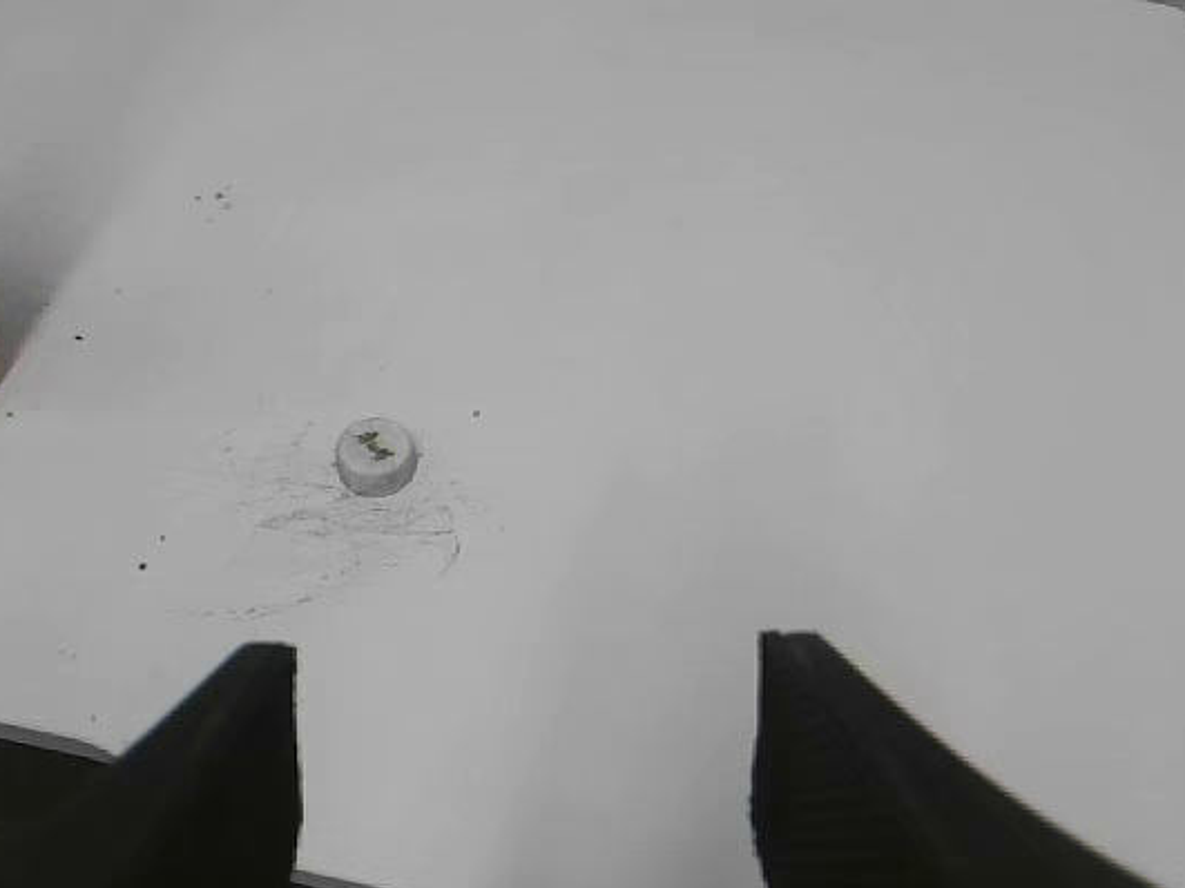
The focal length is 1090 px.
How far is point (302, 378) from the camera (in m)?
0.450
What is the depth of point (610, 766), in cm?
36.2
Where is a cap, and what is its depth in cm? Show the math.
Location: (376, 454)
Edge pixels: (335, 457), (418, 457)
Apparent size = 418 - 335 = 83 px
Real size ≈ 3.1 cm
Depth = focal length × real size / apparent size = 1090 × 3.1 / 83 = 40.7 cm
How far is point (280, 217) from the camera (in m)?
0.502
